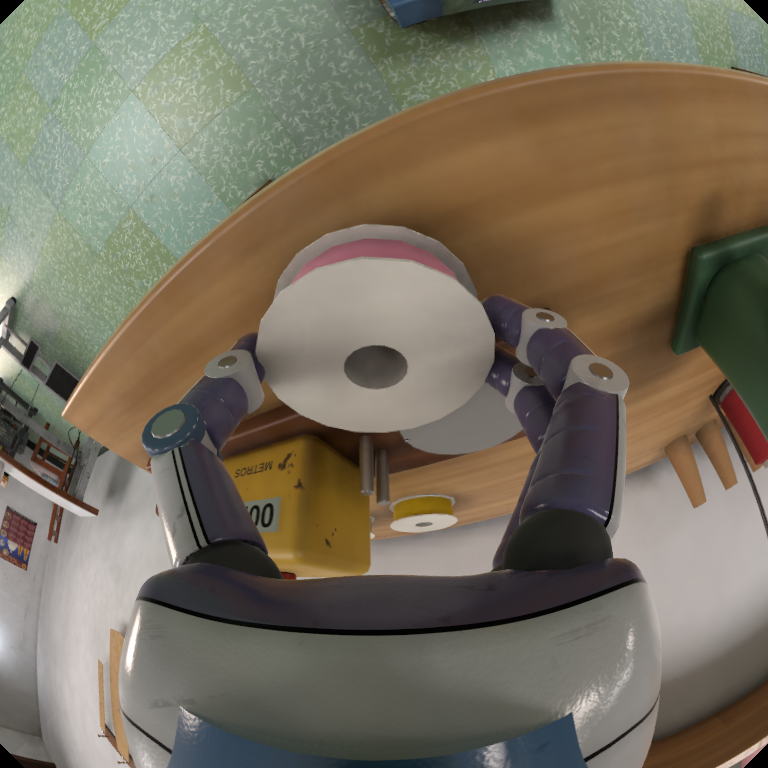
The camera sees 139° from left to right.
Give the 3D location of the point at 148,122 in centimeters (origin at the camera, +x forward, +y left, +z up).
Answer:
(53.2, 71.6, 79.5)

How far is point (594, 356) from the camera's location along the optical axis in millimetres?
75

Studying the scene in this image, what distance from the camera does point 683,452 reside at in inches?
12.37

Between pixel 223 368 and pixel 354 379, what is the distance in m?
0.05

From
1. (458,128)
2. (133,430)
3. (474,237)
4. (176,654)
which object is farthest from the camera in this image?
(133,430)

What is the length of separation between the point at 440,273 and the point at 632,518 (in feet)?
1.83

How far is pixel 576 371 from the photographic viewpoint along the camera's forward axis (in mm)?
70

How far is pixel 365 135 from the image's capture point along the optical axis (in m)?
0.10

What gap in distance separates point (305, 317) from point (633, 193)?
16.7 cm

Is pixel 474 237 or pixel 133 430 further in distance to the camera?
pixel 133 430

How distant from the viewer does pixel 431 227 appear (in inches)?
5.03

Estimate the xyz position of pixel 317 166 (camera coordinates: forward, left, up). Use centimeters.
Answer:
(10.5, 2.7, 8.7)

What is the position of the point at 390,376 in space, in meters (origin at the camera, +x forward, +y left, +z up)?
(0.129, -0.003, 0.003)

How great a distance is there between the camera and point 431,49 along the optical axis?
487 millimetres

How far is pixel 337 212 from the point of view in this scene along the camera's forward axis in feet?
0.40

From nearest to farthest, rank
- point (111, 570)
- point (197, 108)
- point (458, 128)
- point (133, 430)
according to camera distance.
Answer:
1. point (458, 128)
2. point (133, 430)
3. point (197, 108)
4. point (111, 570)

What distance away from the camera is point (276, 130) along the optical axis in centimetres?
65.4

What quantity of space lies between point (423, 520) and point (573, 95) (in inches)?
16.43

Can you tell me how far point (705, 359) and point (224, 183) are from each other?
1.15 m

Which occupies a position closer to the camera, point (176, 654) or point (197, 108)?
point (176, 654)

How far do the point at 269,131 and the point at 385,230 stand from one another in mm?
916

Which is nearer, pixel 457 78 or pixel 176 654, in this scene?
pixel 176 654

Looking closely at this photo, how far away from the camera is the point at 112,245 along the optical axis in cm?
82.3
